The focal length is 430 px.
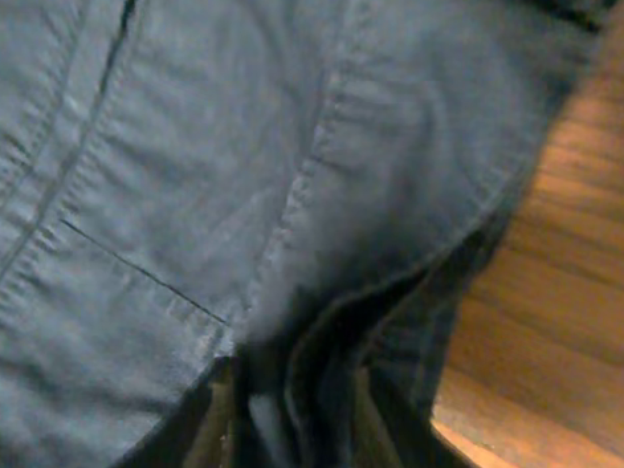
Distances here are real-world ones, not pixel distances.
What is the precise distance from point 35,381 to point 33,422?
0.013m

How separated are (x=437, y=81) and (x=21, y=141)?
14.5 cm

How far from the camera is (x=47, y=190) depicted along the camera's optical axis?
146mm

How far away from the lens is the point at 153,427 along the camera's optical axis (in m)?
0.130

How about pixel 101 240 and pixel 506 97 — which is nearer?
pixel 506 97

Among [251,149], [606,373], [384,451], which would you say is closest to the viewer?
[384,451]

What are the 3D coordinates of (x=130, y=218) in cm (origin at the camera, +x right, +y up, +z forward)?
(-6.0, 0.5, 13.8)

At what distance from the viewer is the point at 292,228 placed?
0.406 ft

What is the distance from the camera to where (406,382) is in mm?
112

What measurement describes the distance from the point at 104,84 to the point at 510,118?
12.9cm

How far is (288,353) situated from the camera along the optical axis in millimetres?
116

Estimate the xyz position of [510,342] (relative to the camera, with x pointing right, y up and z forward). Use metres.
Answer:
(0.049, -0.027, 0.109)

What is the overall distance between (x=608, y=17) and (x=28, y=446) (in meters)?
0.212

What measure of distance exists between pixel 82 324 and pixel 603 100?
0.534 ft

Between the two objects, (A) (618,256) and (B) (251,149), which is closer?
(A) (618,256)

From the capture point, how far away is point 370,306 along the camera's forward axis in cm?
11.5

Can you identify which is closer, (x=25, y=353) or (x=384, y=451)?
(x=384, y=451)

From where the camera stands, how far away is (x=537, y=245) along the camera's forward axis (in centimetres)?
11.0

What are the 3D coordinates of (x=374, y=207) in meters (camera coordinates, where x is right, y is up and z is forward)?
(0.017, 0.007, 0.119)

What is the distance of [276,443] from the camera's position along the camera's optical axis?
10.8cm

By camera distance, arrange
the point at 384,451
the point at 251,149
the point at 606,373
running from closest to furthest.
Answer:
the point at 384,451 < the point at 606,373 < the point at 251,149

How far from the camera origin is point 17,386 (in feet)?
0.458
